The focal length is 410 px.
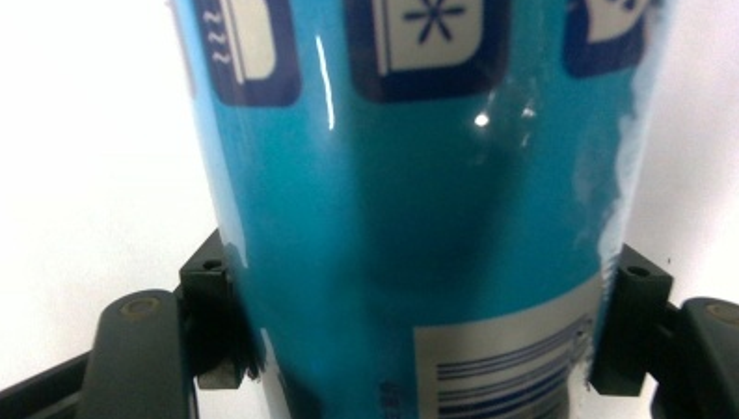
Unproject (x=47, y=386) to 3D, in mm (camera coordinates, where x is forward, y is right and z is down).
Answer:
(60, -49, 27)

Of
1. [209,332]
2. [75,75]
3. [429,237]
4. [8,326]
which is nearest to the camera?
[429,237]

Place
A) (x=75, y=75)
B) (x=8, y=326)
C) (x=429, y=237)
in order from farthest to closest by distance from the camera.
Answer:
(x=8, y=326)
(x=75, y=75)
(x=429, y=237)

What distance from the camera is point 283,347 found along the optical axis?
0.062 meters

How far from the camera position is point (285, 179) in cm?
4.9

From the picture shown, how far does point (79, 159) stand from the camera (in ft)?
0.347

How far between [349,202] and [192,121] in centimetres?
7.4

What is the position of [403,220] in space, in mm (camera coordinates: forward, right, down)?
(48, 4, 1)

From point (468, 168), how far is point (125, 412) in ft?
0.160

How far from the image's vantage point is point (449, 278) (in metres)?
0.051

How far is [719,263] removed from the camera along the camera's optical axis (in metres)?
0.133

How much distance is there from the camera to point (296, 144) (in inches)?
1.84

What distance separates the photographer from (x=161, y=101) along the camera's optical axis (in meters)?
0.102

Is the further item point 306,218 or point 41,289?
point 41,289

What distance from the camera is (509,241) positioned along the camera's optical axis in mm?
51

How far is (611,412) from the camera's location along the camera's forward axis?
11.7 cm

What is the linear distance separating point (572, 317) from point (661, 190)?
86 millimetres

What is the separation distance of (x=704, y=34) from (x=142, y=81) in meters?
0.144

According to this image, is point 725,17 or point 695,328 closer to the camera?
point 695,328

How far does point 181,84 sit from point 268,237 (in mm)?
67

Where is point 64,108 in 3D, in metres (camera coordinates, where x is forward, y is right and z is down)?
(0.101, -0.078, -0.026)

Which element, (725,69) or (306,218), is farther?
(725,69)

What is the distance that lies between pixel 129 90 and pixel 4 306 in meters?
0.080
